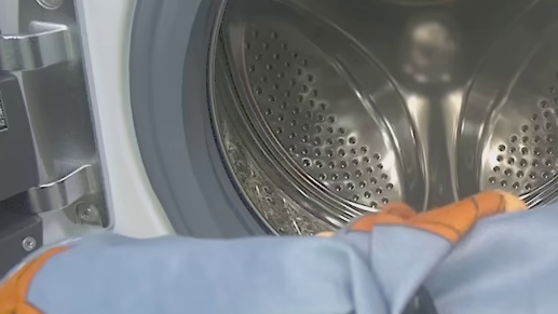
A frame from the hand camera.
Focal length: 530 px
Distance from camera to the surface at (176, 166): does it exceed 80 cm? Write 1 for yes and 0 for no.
0
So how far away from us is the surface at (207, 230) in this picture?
32.2 cm
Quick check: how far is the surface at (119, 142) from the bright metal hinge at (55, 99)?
3.6 cm
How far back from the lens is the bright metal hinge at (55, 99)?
29.7 cm
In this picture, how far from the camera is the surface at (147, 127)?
30.0 cm
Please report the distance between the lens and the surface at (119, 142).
30.9 cm
